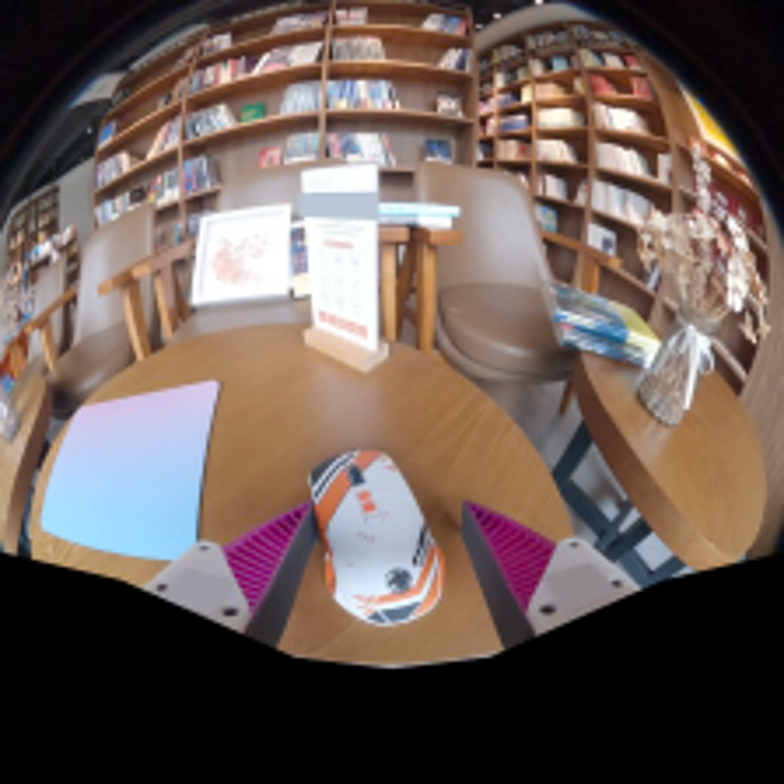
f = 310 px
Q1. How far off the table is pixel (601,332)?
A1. ~33 mm

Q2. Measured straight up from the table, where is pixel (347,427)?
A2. ~0 mm

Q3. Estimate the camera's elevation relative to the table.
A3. ~194 mm

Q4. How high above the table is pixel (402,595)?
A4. ~29 mm

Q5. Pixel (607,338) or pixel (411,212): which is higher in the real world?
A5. pixel (411,212)

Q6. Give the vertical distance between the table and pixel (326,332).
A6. ~18 mm

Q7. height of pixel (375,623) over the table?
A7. ~0 mm

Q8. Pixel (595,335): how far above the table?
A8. ~27 mm

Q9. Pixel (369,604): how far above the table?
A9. ~23 mm

